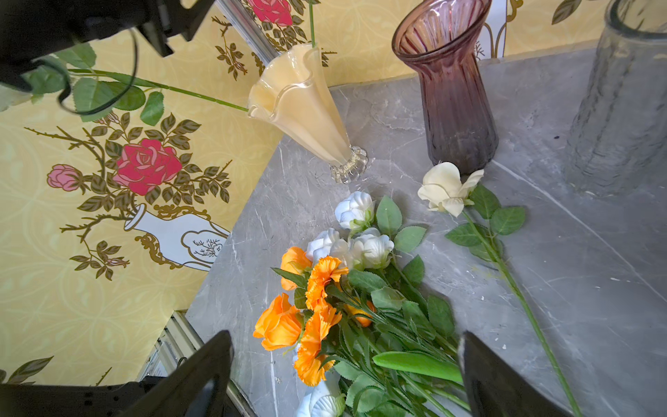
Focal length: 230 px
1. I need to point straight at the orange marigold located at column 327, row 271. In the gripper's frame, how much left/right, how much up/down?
1.8 centimeters left / 11.0 centimeters down
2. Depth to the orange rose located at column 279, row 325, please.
29.0 centimeters
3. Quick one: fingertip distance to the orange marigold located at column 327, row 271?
20.3 centimeters
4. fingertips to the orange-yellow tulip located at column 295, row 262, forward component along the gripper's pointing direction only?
24.9 centimeters
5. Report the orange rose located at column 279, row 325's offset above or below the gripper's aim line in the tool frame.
16.1 centimeters down
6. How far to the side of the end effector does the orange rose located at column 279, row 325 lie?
7.8 centimeters left
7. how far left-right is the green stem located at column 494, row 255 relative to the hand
19.9 centimeters right
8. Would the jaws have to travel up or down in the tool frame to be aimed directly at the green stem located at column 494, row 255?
down
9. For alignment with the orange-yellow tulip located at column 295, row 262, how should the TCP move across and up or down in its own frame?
7.8 centimeters left / 16.0 centimeters down
